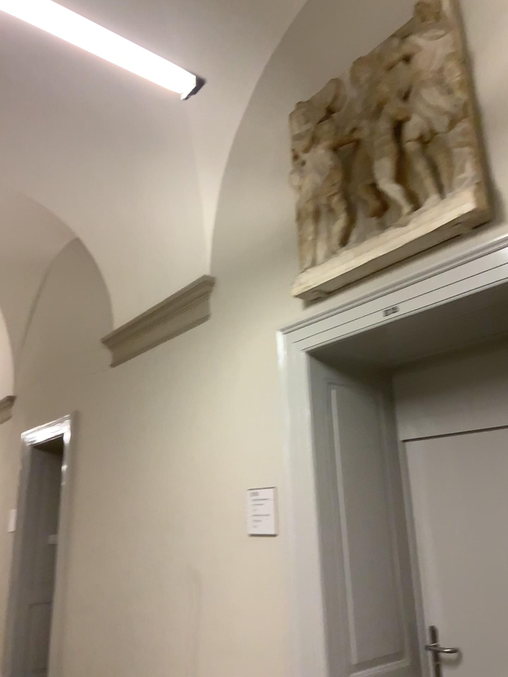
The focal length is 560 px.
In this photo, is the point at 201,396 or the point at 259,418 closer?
the point at 259,418

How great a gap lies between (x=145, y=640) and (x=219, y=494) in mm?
1199

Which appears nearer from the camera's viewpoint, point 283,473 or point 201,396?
point 283,473

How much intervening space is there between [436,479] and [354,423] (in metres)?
0.47

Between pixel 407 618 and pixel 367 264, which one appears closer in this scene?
pixel 367 264

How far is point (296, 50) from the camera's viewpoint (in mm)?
3195

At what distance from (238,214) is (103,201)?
148 cm

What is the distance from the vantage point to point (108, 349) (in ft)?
14.6

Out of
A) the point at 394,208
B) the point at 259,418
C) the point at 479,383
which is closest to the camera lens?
the point at 394,208

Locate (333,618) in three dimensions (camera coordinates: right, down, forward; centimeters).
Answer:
(34, 123, 241)

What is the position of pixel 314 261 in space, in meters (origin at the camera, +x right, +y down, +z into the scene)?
(0.29, -0.32, 2.62)

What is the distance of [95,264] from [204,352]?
1801mm

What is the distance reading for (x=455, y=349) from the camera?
106 inches

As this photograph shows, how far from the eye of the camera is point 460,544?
8.45 ft

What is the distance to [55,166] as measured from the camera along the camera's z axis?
447 centimetres

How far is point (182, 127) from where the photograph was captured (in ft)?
11.9

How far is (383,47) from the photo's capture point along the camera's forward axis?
2.52 metres

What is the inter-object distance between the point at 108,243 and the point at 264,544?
281 centimetres

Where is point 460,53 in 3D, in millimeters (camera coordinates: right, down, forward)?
(807, -1083, 2195)

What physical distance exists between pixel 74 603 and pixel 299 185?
135 inches

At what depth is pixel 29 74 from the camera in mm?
3955

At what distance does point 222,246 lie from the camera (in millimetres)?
3504

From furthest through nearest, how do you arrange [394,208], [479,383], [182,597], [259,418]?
[182,597] > [259,418] > [479,383] > [394,208]
